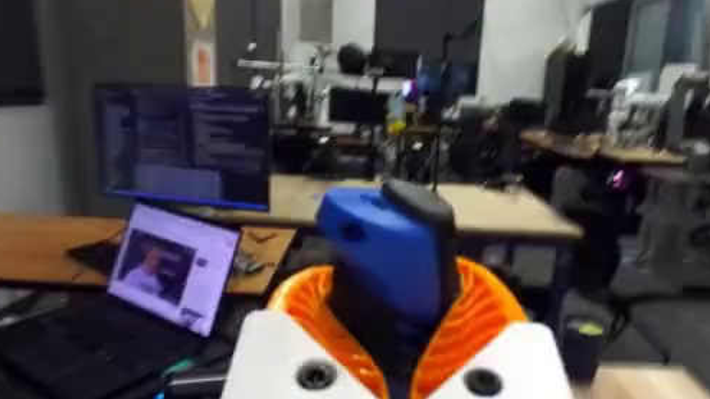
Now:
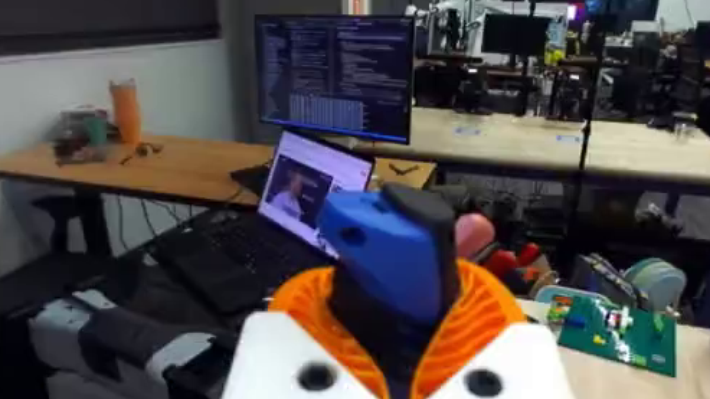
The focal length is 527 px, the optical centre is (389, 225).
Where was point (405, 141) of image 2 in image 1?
[265, 209]
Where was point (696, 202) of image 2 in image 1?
[529, 253]
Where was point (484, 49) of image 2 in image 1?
[330, 119]
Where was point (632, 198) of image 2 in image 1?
[476, 252]
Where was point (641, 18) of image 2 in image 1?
[465, 94]
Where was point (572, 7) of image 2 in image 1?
[407, 84]
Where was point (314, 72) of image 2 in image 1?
[164, 142]
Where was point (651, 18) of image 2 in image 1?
[473, 94]
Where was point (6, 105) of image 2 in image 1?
out of view
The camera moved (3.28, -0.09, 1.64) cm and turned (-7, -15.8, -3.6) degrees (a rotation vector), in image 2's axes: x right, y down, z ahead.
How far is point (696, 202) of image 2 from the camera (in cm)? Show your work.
In image 1: (529, 253)
Lens distortion: small
With the camera's turn undone = (529, 253) rotated by (7, 15.8, 3.6) degrees = (701, 202)
Parallax in x = 701 - 696 = 5 px, too small to triangulate
Estimated depth ~ 353.2 cm
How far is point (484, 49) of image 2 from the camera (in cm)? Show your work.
In image 1: (330, 119)
Lens distortion: small
With the camera's turn undone = (330, 119) rotated by (7, 15.8, 3.6) degrees = (486, 49)
Parallax in x = 486 - 484 = 2 px, too small to triangulate
Estimated depth ~ 489.4 cm
